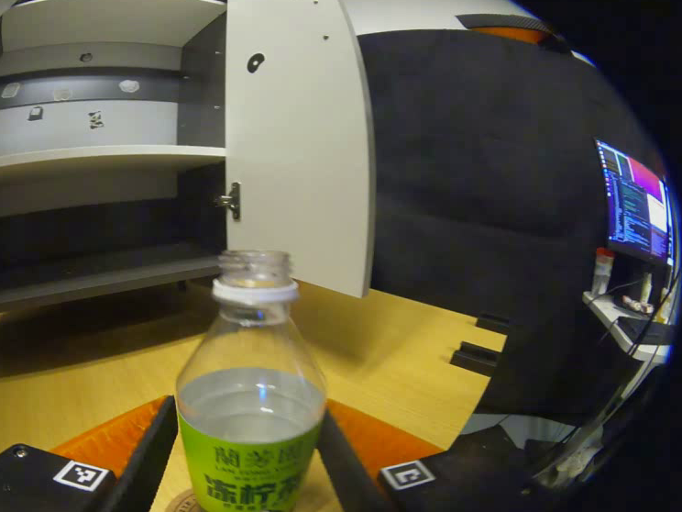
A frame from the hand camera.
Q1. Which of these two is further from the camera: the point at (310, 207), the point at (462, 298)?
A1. the point at (462, 298)

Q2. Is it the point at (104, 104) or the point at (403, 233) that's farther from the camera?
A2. the point at (403, 233)

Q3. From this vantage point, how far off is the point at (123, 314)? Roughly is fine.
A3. 446 millimeters

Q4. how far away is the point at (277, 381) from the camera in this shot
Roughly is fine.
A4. 96 millimeters

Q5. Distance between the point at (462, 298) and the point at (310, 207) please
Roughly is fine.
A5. 1152 millimeters

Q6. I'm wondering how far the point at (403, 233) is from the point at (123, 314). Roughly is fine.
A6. 905 millimeters

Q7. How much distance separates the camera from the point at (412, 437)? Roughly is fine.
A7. 99 millimeters

